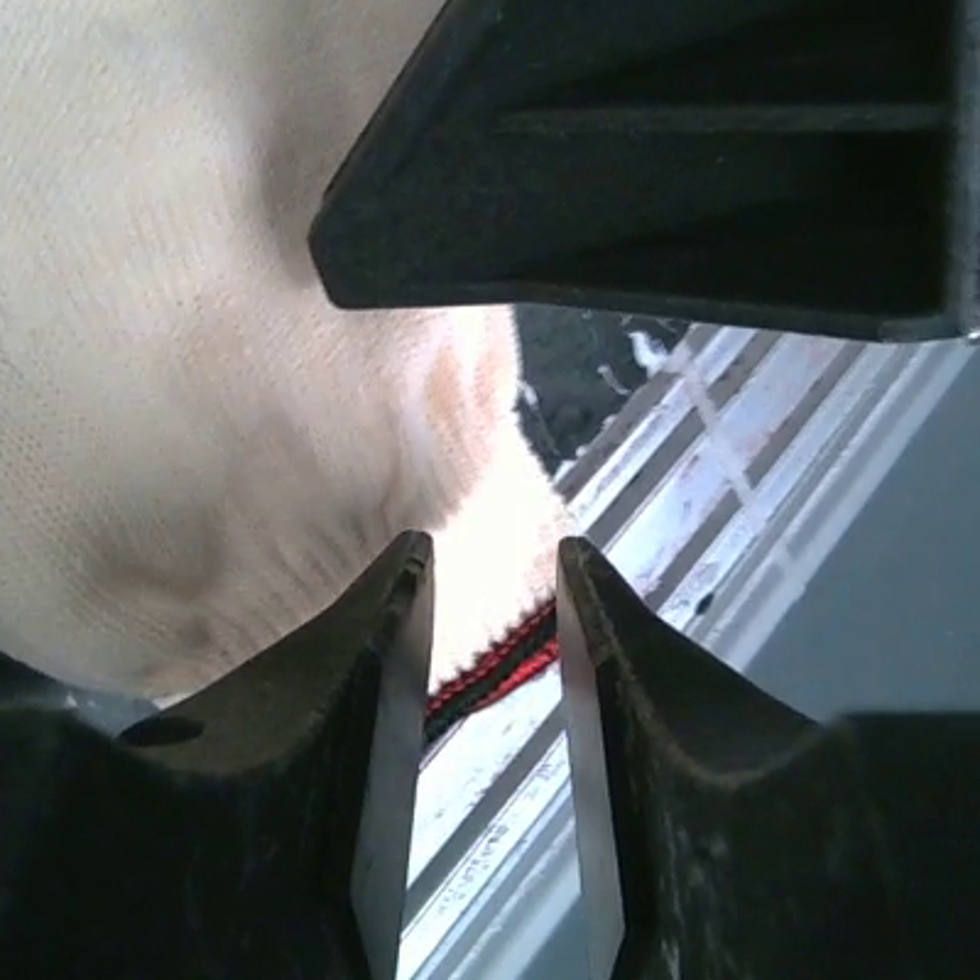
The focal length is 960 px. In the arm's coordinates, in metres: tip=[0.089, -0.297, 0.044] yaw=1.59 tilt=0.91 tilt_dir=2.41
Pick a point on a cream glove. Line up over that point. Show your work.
Cream glove: at (40, 341)
Spot straight below the gripper: (411, 519)
Gap right in the picture: about -0.056 m
Gap up in the picture: about 0.037 m
Picture right, in the arm's axes = (cos(yaw), sin(yaw)) = (cos(1.59), sin(1.59)) = (-0.019, 1.000)
Picture up, in the arm's axes = (-sin(yaw), cos(yaw)) = (-1.000, -0.019)
Move = gap right * picture right + gap up * picture up = -0.056 * (-0.019, 1.000) + 0.037 * (-1.000, -0.019) = (-0.036, -0.057) m
Target = tip + move = (0.089, -0.297) + (-0.036, -0.057) = (0.053, -0.354) m
Distance to move = sqrt((-0.036)^2 + (-0.057)^2) = 0.067 m
Lined up before the move (within 0.02 m)? 0.067 >= 0.02, so no
